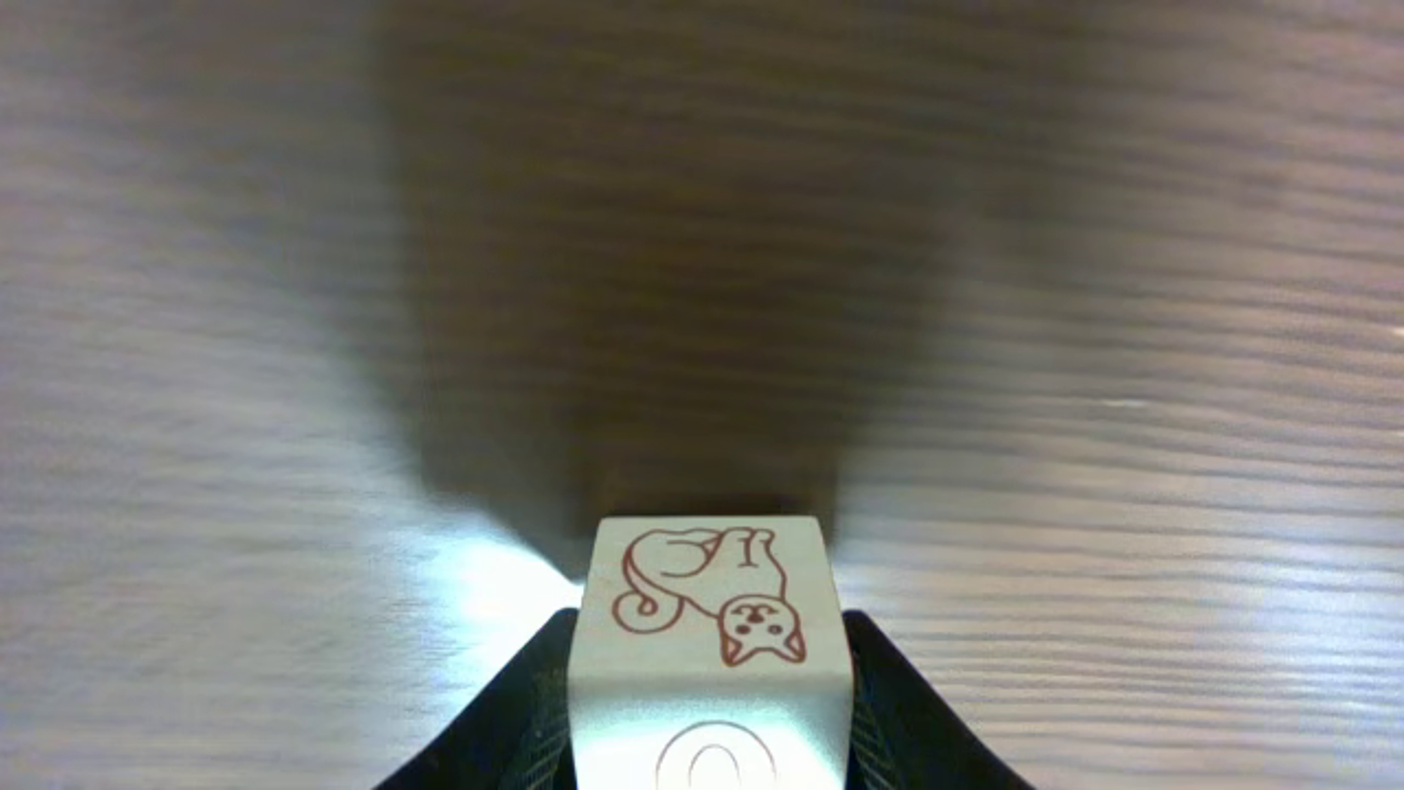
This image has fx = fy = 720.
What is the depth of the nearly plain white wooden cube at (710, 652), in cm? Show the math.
True span ~ 3.0 cm
Edges: (571, 652), (847, 652)
Span in pixels = 847 - 571 = 276 px
Distance from the camera = focal length * true span / span in pixels = 720 * 3.0 / 276 = 7.8 cm
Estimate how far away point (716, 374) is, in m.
0.09
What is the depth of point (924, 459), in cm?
10.0
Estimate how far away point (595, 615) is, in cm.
8.2
